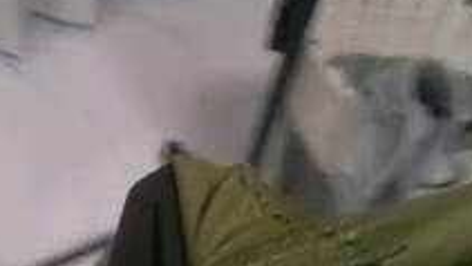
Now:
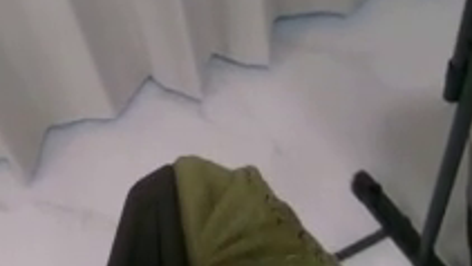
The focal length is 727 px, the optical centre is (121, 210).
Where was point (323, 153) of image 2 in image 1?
[138, 120]
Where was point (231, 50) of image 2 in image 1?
[55, 8]
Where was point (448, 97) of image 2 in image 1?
[268, 45]
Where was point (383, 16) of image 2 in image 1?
out of view
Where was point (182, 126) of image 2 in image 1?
out of view
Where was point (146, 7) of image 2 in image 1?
out of view
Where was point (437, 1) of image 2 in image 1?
out of view
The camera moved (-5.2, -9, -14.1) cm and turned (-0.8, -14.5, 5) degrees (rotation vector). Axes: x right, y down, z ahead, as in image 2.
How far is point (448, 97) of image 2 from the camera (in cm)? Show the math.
Match in image 1: (268, 45)
Lens distortion: small
Without the rotation = (268, 45) rotated by (0.8, 14.5, -5) degrees = (458, -2)
Shift in y = -2 − 97 = -99 px
Pixels from centre = -2 − 210 = -212 px
Depth = (focal length × move down − pixels from centre × move ahead) / shift = (727 × (-9) − (-212) × (-14.1)) / (-99) = (-6543 − 2989.2) / (-99) = -9532.2 / (-99) = 96.3 cm
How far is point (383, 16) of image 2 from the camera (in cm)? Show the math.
Match in image 1: out of view, so can't triangulate
Depth by eye ≈ 165.3 cm
